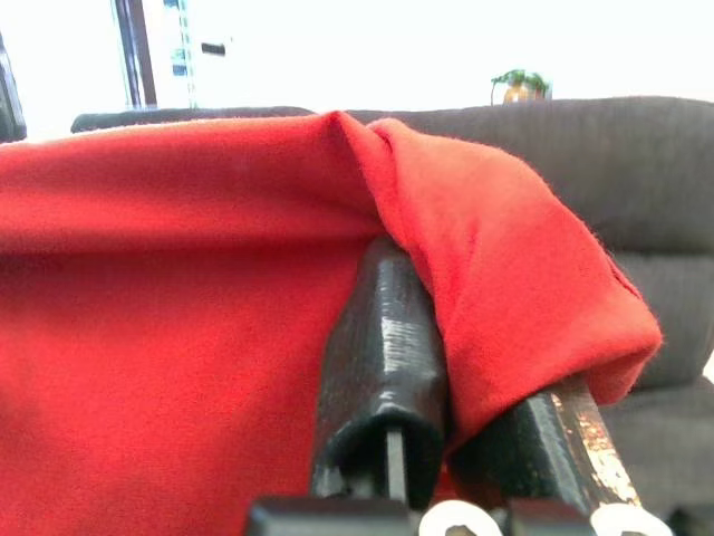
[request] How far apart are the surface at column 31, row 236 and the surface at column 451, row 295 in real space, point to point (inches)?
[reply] 3.6
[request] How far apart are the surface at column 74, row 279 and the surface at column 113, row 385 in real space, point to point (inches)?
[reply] 1.1
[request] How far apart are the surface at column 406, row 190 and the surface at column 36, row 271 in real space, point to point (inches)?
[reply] 3.7
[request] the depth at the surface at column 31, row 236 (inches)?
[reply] 3.9
